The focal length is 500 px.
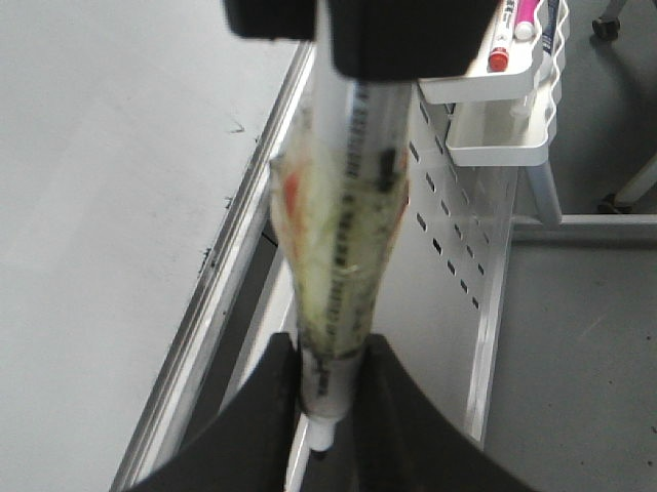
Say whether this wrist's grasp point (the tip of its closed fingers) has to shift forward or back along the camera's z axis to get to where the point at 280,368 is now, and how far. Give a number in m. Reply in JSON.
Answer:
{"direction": "back", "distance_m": 0.023}

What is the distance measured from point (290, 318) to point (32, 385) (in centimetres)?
12.0

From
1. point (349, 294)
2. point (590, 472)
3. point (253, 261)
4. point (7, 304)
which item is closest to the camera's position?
point (349, 294)

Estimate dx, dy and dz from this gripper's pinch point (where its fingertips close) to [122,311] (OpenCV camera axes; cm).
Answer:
(-7.0, -0.4, 5.7)

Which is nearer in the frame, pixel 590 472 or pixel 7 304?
pixel 7 304

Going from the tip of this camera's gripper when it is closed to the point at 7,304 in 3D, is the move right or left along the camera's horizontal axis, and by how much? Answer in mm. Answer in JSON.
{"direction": "left", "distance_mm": 89}

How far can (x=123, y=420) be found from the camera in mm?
174

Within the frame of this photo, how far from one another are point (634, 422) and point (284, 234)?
878 millimetres

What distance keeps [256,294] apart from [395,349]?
17.3 cm

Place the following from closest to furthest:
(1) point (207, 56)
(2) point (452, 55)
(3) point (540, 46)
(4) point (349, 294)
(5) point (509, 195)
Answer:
(2) point (452, 55)
(4) point (349, 294)
(1) point (207, 56)
(3) point (540, 46)
(5) point (509, 195)

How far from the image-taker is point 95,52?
165 mm

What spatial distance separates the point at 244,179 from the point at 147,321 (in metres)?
0.074

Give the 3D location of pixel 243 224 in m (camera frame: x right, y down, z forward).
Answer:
(-0.037, 0.000, 0.220)

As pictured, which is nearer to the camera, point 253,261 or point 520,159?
point 253,261

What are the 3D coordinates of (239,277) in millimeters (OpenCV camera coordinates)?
(-39, 22, 219)

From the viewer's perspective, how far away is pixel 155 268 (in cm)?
18.4

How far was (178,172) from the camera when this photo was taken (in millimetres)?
193

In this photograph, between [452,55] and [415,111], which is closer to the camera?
[452,55]

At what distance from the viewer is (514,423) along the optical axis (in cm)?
83.5

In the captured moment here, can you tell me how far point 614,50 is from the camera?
1170 millimetres

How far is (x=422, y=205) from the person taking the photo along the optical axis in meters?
0.416

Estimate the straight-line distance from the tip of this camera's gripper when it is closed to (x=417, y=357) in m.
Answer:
0.309

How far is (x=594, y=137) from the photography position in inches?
42.53

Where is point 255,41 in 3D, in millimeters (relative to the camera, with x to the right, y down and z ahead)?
(-33, -83, 229)

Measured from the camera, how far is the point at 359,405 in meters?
0.100

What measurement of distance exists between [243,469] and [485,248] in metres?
0.532

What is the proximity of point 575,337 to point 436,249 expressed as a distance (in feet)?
1.822
